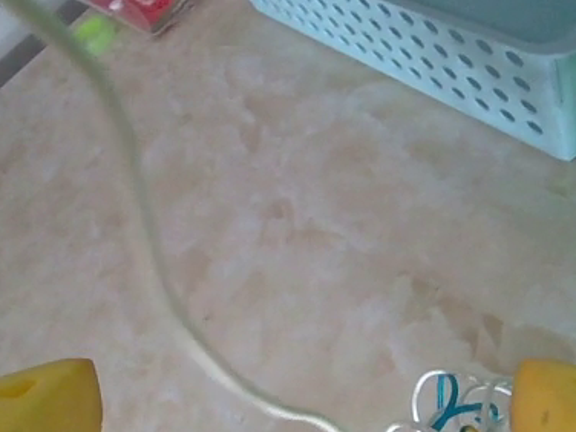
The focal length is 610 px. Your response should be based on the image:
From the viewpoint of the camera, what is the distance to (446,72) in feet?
0.93

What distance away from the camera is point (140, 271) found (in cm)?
35.9

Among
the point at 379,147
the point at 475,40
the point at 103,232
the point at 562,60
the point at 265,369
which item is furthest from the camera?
the point at 103,232

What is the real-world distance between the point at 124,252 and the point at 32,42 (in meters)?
0.34

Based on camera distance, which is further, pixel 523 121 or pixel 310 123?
pixel 310 123

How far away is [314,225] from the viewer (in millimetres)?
319

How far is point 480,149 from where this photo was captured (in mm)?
298

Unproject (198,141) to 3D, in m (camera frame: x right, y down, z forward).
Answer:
(-0.059, -0.049, 0.397)

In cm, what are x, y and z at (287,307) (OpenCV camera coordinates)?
(0.0, 4.4, 30.1)

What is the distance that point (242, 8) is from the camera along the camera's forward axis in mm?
459

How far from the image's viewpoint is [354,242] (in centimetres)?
30.3

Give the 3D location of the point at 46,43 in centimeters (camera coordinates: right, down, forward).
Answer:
(-22.8, -16.3, 56.1)

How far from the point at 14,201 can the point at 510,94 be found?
0.36 m

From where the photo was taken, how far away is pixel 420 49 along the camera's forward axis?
28.3cm

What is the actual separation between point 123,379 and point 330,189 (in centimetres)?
14.7

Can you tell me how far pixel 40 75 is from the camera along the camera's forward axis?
54.6cm

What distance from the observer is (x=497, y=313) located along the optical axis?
0.25 metres

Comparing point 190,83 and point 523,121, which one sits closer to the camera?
point 523,121

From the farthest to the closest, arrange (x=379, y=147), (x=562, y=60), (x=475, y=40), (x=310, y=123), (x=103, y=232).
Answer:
(x=103, y=232) > (x=310, y=123) > (x=379, y=147) > (x=475, y=40) > (x=562, y=60)

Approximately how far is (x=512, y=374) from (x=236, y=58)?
0.28 m

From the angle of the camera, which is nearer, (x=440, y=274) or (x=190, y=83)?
(x=440, y=274)

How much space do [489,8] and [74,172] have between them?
0.999ft

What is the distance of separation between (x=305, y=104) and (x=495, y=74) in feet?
0.47
